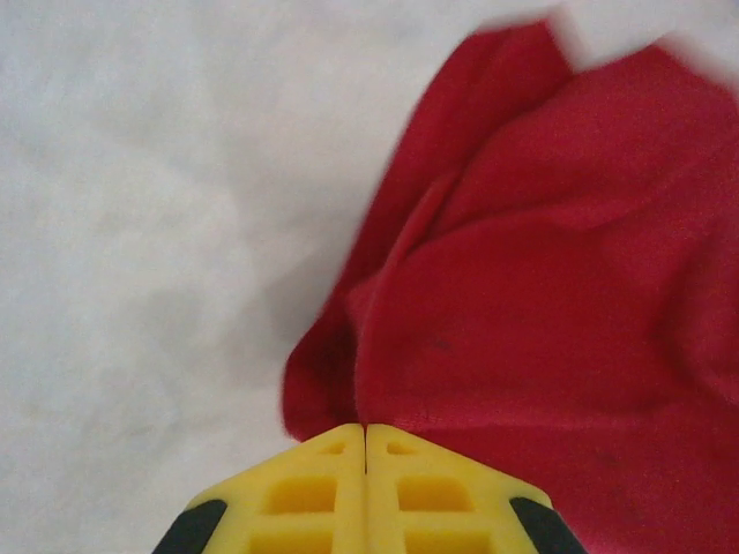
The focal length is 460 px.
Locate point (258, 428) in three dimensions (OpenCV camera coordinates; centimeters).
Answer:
(-4.9, 7.0, 21.2)

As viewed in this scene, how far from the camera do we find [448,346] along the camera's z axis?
0.245 m

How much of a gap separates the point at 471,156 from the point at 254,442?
19.7cm

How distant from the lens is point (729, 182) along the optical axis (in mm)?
309

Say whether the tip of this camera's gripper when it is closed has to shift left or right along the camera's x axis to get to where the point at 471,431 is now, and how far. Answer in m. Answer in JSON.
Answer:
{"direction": "right", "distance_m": 0.057}

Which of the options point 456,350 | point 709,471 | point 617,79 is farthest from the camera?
point 617,79

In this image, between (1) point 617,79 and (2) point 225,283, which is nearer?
(2) point 225,283

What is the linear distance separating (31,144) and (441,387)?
0.710 ft

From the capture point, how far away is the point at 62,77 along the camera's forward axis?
0.192 m

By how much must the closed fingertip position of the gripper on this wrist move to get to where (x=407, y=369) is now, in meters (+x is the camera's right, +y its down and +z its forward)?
(0.022, 0.012, 0.140)

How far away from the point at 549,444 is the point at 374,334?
12.4 centimetres

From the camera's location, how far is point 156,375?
7.76 inches

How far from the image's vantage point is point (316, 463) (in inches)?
2.90

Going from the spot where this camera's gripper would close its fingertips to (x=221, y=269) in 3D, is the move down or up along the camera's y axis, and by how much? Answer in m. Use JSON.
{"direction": "up", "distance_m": 0.039}

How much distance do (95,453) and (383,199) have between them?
0.585 ft

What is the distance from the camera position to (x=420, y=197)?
25.2cm

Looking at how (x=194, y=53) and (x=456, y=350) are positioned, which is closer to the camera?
(x=194, y=53)

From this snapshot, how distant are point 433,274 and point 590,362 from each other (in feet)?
0.393

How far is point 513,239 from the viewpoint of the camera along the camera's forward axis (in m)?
0.266

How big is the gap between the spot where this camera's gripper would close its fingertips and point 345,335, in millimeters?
128

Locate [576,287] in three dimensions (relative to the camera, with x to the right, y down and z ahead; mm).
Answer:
(134, 6, 282)

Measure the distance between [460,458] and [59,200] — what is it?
0.193 meters

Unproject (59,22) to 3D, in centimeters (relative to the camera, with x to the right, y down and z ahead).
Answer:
(-13.0, -11.0, 19.3)

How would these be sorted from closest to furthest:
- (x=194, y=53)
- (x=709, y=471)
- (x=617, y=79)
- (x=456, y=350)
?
(x=194, y=53), (x=456, y=350), (x=709, y=471), (x=617, y=79)

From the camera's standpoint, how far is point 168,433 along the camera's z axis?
0.646ft

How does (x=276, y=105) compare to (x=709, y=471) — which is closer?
(x=276, y=105)

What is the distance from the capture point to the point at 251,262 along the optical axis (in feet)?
0.712
